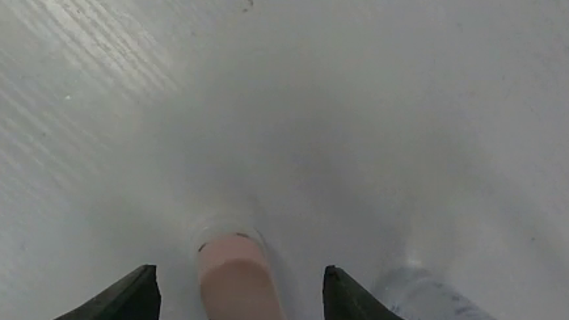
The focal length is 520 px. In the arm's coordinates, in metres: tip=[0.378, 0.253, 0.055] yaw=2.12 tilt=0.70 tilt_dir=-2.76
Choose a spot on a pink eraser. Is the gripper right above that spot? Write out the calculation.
Pink eraser: at (248, 315)
Where the gripper would land: (238, 277)
Offset right in the image ~ 0.003 m
Offset up in the image ~ -0.012 m
Image right, in the arm's axes = (cos(yaw), sin(yaw)) = (cos(2.12), sin(2.12)) = (-0.522, 0.853)
Image up, in the arm's axes = (-sin(yaw), cos(yaw)) = (-0.853, -0.522)
Move = offset right * image right + offset up * image up = 0.003 * (-0.522, 0.853) + (-0.012) * (-0.853, -0.522) = (0.009, 0.009) m
Target = tip + move = (0.378, 0.253) + (0.009, 0.009) = (0.387, 0.262) m
Distance to move = sqrt(0.009**2 + 0.009**2) = 0.013 m
Lined up (within 0.02 m)? 0.013 < 0.02, so yes
